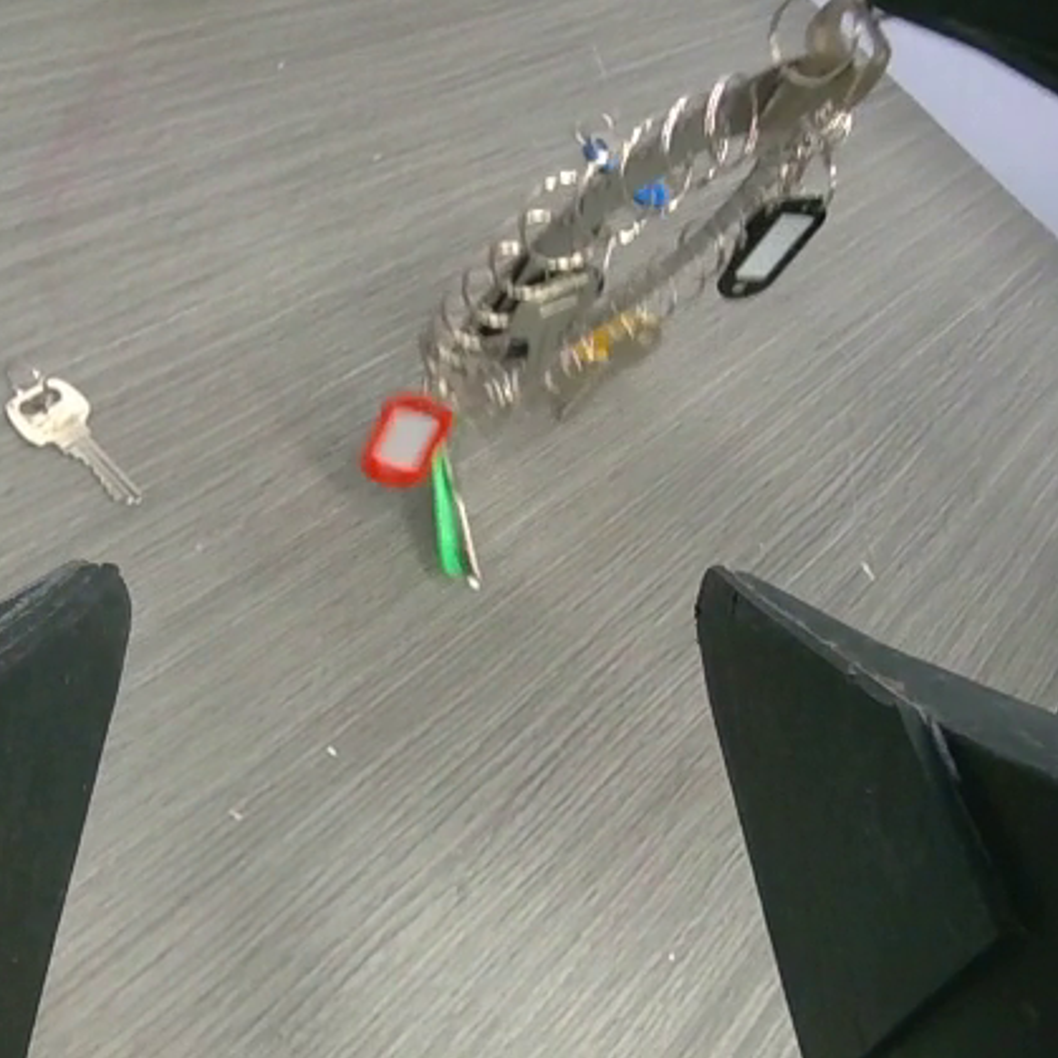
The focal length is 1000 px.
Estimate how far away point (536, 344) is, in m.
0.273
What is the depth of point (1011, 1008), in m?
0.074
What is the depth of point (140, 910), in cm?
26.1
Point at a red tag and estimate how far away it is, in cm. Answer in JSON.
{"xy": [412, 425], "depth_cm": 31.6}
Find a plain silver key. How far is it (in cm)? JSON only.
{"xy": [46, 412], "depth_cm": 32.3}
